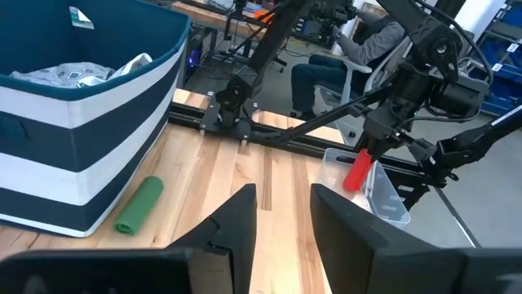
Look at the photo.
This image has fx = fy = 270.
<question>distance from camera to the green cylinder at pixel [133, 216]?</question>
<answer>About 40.9 centimetres.</answer>
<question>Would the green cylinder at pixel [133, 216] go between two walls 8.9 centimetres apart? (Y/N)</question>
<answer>Y.</answer>
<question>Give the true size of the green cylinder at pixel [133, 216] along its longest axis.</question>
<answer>About 10.7 centimetres.</answer>
